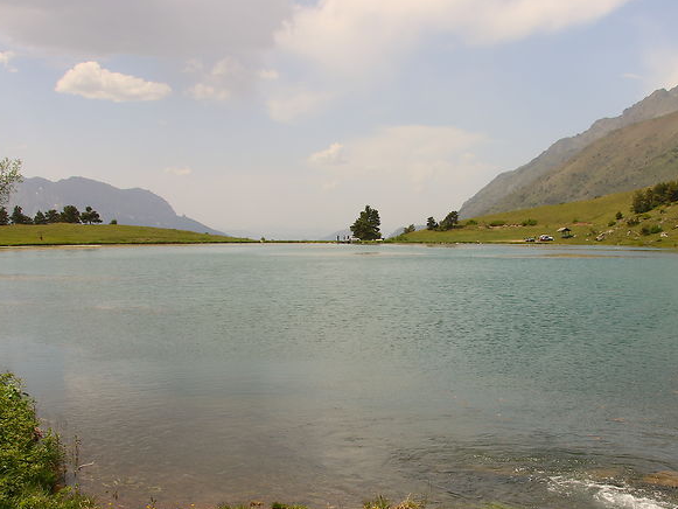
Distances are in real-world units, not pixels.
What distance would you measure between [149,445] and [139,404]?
4993mm

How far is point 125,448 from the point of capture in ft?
61.5

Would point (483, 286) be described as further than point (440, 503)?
Yes

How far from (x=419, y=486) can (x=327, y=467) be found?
9.56ft

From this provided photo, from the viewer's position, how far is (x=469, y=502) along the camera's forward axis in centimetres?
1392

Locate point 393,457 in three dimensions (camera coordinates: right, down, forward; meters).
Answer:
(1.62, 5.90, 17.55)

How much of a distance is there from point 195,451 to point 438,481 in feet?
23.9

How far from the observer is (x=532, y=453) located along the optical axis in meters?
17.1

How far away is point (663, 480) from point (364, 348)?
21.0 m

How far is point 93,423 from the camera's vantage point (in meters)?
21.5

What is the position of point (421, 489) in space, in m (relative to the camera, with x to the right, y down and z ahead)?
(2.09, 5.89, 14.95)

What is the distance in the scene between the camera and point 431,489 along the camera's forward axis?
1494cm

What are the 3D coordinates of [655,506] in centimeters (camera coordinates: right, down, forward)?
(728, 580, 1305)

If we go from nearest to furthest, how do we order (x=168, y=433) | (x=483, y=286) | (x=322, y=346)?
(x=168, y=433) → (x=322, y=346) → (x=483, y=286)

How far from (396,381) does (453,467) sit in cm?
1048

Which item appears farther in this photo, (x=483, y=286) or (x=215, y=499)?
(x=483, y=286)

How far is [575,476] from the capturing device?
1514 centimetres

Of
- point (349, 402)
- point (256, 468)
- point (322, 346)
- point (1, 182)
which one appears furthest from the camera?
point (1, 182)

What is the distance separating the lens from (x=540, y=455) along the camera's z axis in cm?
1690

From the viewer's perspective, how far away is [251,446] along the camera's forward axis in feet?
61.8

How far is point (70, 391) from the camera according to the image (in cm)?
2596

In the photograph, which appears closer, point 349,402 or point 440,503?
point 440,503

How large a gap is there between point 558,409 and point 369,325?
2195 centimetres
